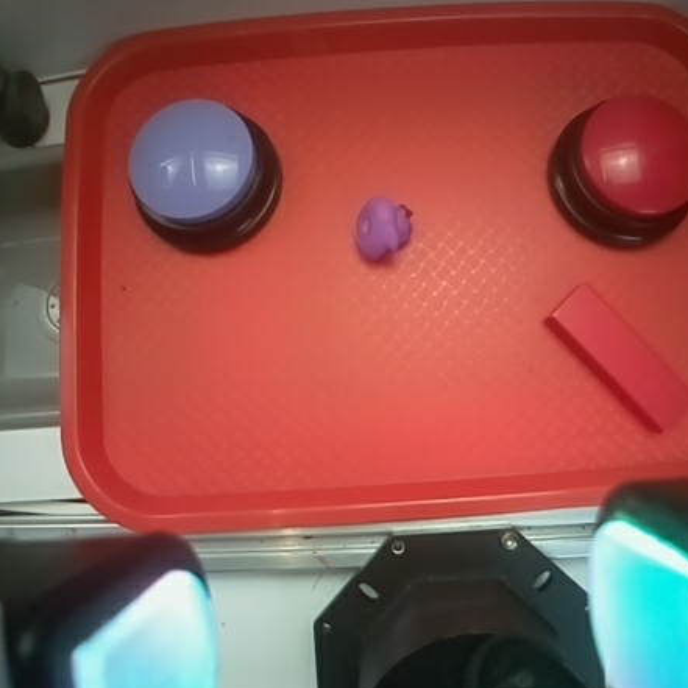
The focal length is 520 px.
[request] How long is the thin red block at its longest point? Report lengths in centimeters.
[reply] 9 cm.
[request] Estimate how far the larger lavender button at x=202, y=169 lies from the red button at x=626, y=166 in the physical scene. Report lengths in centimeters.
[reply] 22 cm.
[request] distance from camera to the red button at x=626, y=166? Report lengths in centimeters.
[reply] 27 cm.
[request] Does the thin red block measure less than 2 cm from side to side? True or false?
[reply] False.
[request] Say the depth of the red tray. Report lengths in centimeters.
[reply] 28 cm.
